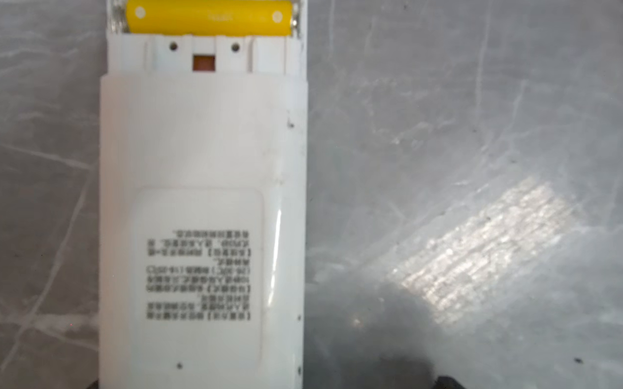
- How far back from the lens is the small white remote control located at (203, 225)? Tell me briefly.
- 78 millimeters from the camera.
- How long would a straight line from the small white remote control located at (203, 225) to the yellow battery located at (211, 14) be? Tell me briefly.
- 50 millimeters or so.
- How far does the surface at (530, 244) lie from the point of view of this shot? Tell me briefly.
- Around 102 millimeters.
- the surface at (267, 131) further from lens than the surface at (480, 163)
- Nope
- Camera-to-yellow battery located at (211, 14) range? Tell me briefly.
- 84 millimeters, roughly.
